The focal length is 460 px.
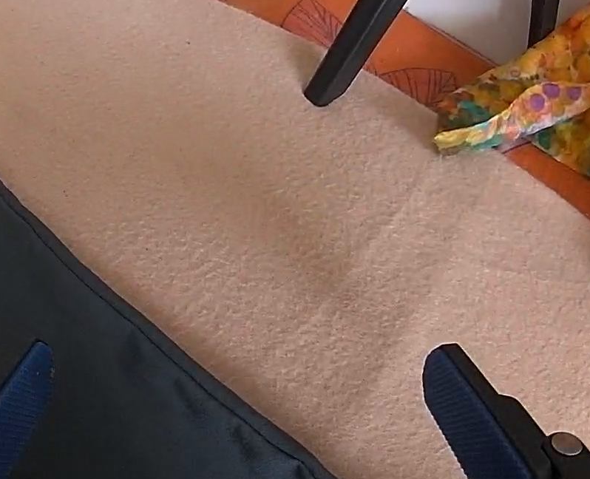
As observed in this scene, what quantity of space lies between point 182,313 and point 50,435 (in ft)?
0.162

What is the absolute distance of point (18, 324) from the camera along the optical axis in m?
0.107

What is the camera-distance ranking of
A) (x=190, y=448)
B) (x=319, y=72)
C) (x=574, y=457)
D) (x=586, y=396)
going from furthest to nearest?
(x=319, y=72)
(x=586, y=396)
(x=190, y=448)
(x=574, y=457)

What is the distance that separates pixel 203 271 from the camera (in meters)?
0.127

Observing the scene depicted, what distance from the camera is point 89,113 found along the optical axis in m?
0.147

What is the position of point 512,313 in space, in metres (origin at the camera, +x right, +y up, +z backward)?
(0.072, -0.025, -0.137)

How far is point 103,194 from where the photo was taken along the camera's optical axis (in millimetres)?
133

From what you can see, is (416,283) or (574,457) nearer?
(574,457)

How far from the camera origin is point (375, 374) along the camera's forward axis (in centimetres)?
12.1

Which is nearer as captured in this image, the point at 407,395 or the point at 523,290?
the point at 407,395

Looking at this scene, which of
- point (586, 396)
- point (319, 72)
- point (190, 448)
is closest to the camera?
point (190, 448)

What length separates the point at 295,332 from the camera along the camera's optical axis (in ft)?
0.404

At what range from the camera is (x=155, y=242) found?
12.8cm

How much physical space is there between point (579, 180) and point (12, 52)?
0.840 feet

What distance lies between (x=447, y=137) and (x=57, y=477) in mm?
164

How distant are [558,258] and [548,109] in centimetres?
5.6

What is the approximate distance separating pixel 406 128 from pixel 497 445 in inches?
4.81

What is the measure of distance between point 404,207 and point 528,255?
51mm

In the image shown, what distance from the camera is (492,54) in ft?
0.647

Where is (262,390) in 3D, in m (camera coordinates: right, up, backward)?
(-0.008, -0.039, -0.114)

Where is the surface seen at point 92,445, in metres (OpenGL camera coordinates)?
(-0.049, -0.053, -0.098)

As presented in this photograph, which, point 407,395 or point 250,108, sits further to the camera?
point 250,108

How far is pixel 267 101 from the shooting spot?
162 mm
